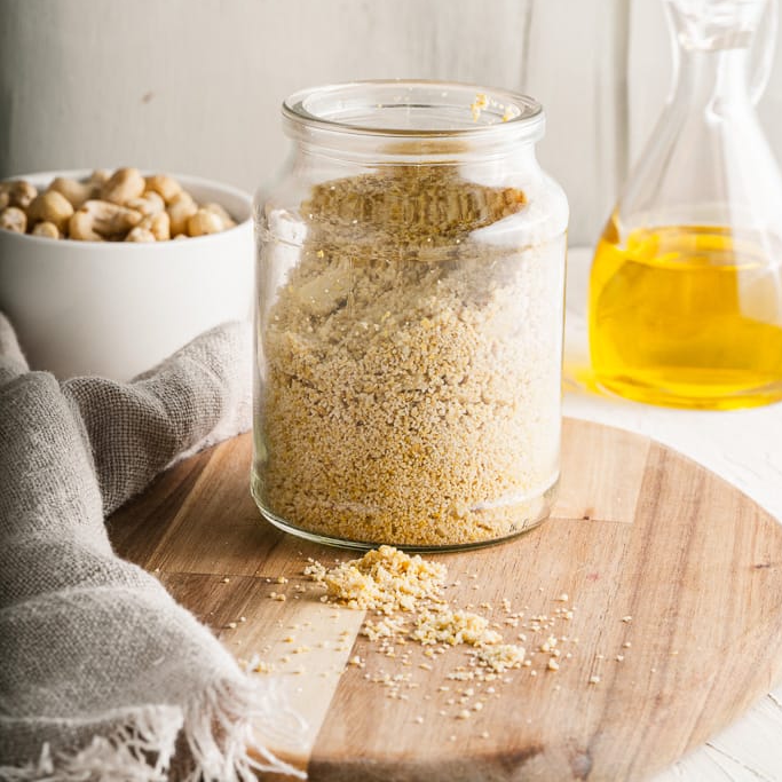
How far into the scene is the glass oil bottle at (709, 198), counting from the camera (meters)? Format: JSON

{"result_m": 0.801}

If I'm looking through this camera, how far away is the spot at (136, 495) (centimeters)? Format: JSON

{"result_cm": 69.2}

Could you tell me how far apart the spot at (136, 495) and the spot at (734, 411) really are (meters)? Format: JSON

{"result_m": 0.219}

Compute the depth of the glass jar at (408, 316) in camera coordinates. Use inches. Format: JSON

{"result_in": 25.3}

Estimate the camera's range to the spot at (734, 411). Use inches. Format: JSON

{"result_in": 31.2}

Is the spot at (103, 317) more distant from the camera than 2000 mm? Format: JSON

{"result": false}

